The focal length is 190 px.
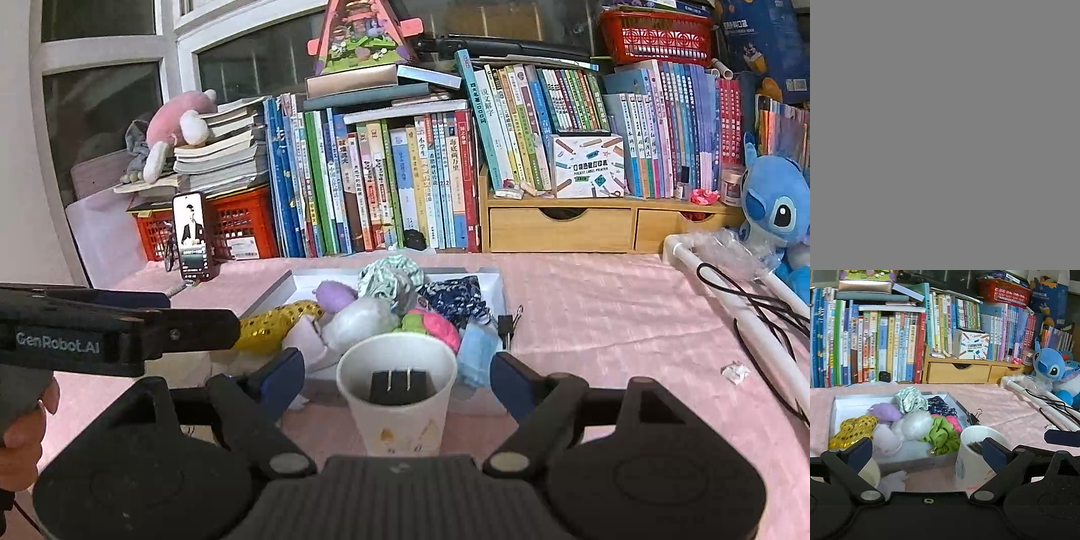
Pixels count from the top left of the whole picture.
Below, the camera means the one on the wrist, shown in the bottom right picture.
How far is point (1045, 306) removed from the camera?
26.62 inches

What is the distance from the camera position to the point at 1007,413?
20.92 inches

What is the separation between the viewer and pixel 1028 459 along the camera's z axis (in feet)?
0.29

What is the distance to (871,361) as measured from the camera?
55.1 centimetres

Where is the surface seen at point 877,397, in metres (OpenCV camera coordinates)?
(-0.162, -0.018, 0.444)

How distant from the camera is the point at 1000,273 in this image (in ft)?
1.87

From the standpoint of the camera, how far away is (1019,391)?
63.1 cm

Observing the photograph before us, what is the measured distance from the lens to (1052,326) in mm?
686

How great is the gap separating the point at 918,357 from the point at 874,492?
560 millimetres

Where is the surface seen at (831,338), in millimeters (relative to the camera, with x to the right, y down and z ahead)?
(-312, -181, 443)

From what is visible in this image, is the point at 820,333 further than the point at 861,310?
No

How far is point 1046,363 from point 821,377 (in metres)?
0.75

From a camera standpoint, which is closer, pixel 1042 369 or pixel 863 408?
pixel 863 408

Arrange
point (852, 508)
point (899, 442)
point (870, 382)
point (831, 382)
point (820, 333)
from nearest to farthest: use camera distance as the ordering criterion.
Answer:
1. point (852, 508)
2. point (899, 442)
3. point (820, 333)
4. point (831, 382)
5. point (870, 382)

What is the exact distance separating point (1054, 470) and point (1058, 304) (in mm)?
834

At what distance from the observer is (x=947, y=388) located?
24.19 inches

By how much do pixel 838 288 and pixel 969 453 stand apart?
527 mm

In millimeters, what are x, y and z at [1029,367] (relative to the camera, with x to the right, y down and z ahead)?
(359, -151, 752)

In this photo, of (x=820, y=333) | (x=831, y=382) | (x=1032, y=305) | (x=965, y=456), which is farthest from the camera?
(x=1032, y=305)

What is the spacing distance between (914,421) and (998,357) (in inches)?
20.07

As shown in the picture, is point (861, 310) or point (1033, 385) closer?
point (861, 310)

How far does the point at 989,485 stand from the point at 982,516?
0.02 metres

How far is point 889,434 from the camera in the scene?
308 millimetres
